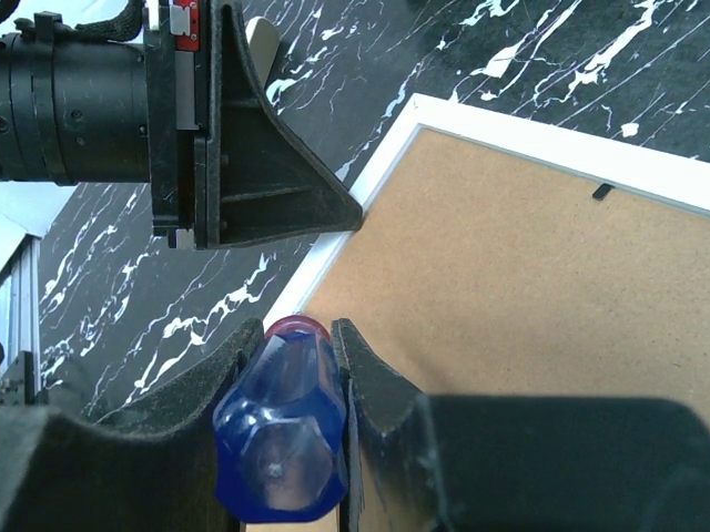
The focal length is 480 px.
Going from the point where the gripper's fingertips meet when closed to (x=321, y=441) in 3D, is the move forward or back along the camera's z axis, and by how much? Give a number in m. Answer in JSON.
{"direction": "back", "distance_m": 0.065}

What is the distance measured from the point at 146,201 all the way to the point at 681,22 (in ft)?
1.352

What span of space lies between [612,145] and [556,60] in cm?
6.5

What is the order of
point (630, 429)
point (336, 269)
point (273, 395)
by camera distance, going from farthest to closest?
point (336, 269), point (273, 395), point (630, 429)

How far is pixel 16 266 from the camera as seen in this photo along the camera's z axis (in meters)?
0.638

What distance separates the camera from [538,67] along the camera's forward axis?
9.28 inches

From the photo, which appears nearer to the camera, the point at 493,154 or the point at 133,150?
the point at 133,150

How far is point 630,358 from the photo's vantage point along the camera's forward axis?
0.160 meters

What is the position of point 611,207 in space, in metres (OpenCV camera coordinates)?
(0.093, -0.021, 0.181)

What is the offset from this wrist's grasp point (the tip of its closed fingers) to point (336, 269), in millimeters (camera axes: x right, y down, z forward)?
(8, -17, 107)

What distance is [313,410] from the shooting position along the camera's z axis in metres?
0.084

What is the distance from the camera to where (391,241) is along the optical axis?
23.9cm

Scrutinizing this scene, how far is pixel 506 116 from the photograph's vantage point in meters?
0.225

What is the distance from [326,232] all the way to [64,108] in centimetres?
12.6

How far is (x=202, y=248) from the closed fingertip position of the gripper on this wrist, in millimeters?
78

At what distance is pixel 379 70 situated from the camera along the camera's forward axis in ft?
1.006

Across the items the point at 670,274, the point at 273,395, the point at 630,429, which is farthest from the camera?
the point at 670,274

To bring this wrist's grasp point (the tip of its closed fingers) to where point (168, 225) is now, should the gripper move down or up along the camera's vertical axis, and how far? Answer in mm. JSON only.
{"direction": "up", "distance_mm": 36}

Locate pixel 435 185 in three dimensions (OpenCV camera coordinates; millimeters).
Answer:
(38, -38, 234)

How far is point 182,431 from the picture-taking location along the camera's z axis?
0.192 ft

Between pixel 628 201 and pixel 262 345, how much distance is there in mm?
141

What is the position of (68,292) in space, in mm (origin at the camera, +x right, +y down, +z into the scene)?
(-303, 28, 486)

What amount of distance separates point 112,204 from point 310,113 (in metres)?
0.284

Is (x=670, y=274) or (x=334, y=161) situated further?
(x=334, y=161)

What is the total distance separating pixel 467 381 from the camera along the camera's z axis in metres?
0.188

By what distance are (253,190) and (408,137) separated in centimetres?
9.0

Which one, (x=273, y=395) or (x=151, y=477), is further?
(x=273, y=395)
